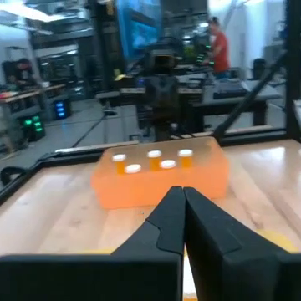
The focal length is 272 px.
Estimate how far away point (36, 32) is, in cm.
486.1
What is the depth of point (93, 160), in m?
0.771
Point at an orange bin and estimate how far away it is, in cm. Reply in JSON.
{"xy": [161, 177], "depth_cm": 47.5}
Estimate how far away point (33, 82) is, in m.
4.980
